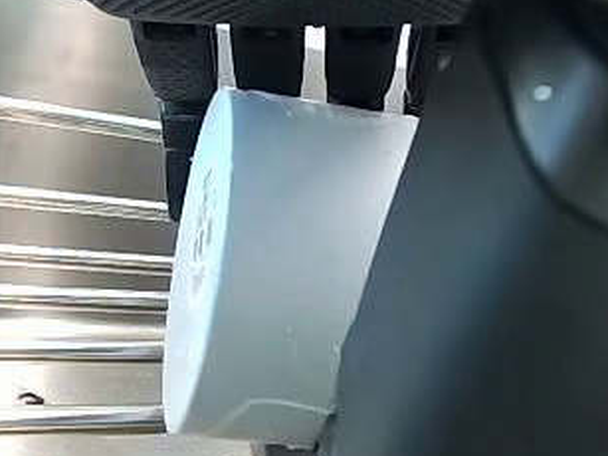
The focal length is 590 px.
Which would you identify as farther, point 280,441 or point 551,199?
point 280,441

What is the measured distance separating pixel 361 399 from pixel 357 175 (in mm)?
38

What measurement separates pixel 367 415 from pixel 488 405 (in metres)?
0.015

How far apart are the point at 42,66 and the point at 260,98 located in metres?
0.253

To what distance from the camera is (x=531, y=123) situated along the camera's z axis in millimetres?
45

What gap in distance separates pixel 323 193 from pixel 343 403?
3.3cm

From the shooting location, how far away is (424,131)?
0.056 metres

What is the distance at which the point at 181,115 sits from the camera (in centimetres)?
13.2

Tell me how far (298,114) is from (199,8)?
0.94 inches

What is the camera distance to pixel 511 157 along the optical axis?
46 millimetres

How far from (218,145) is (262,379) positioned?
3.8 centimetres

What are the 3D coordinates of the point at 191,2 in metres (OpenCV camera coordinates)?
(-0.015, -0.031, 0.078)

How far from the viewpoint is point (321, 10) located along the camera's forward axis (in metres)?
0.077

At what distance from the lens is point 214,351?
0.280ft

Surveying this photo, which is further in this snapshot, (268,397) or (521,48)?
(268,397)

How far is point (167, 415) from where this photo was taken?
0.106 m

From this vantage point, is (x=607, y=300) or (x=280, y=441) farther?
(x=280, y=441)

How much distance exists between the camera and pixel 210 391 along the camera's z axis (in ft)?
0.289

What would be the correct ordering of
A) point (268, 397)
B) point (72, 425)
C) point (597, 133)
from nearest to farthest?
point (597, 133), point (268, 397), point (72, 425)

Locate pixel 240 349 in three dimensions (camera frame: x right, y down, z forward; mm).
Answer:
(-9, 17, 85)

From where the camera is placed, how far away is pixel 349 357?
0.067m

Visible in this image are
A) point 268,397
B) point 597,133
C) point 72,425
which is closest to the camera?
point 597,133

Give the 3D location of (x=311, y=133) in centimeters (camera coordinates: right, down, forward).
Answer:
(0.1, -1.5, 9.4)
